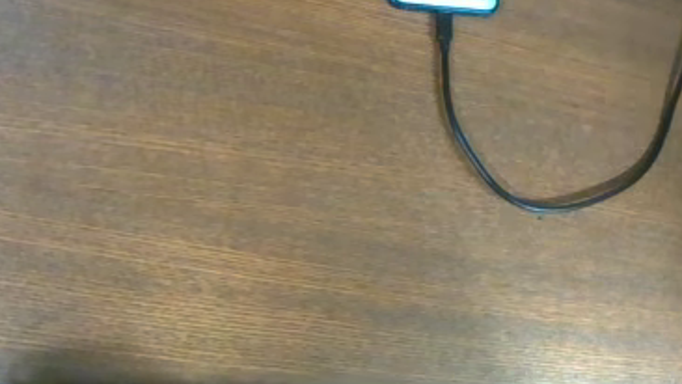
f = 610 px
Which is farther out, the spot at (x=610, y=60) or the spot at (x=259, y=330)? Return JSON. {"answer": "spot at (x=610, y=60)"}
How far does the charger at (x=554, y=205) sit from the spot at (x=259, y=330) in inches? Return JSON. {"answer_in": 8.2}
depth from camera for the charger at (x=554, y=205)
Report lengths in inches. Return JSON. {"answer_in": 15.6}
